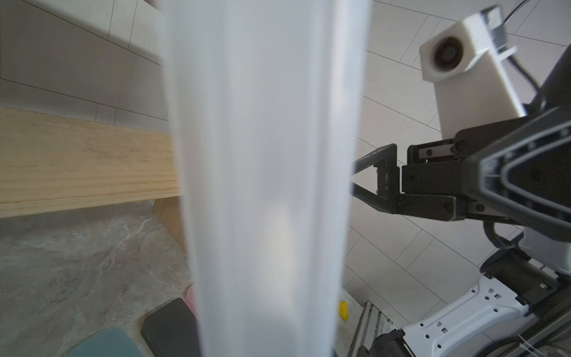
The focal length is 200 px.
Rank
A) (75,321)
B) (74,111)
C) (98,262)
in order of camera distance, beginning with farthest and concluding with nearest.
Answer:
(74,111) > (98,262) > (75,321)

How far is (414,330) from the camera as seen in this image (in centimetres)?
38.7

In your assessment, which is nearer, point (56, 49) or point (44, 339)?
point (44, 339)

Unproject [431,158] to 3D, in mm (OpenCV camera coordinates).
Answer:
(155, -28, 201)

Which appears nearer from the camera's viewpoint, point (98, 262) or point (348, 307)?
point (98, 262)

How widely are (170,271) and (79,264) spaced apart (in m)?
0.147

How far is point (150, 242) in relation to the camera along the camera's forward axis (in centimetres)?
45.6

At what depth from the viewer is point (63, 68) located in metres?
0.395

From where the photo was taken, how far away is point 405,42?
2.063ft

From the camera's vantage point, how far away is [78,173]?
24.0 centimetres

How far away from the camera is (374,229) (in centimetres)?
71.1

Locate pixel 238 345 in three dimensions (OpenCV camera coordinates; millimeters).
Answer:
(-13, 52, 70)

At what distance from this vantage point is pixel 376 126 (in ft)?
2.253

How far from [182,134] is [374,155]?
0.639 feet

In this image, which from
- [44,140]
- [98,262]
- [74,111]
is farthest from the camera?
[74,111]

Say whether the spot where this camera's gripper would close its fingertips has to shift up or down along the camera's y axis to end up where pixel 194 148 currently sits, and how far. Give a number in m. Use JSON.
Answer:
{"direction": "up", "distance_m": 0.062}

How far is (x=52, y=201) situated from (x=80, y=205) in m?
0.023

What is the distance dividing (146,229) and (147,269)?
10.9 cm

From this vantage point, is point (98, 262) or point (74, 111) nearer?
point (98, 262)

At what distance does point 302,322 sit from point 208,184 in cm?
5.7

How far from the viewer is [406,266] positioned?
0.667 m

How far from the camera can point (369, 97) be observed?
0.690 m

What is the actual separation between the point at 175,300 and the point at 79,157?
0.262 metres

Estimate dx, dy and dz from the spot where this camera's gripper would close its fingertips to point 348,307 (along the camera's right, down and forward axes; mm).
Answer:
(228, 305, 540)

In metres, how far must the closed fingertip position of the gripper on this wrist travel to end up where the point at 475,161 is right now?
0.128

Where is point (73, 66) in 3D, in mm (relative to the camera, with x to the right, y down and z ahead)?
(-412, -230, 404)

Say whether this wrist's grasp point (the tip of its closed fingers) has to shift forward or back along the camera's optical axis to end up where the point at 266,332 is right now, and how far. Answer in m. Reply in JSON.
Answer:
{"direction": "back", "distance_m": 0.027}
